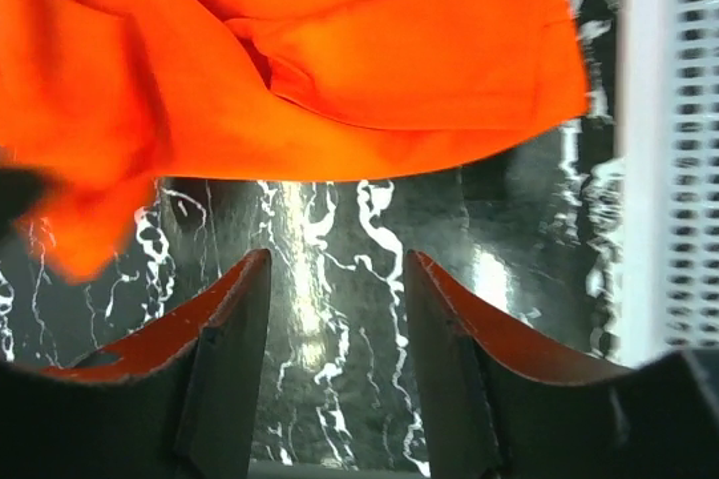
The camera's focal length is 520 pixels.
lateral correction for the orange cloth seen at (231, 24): left
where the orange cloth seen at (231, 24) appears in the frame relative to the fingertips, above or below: above
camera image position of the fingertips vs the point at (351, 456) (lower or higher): higher
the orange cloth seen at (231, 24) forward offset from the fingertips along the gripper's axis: 0.200 m
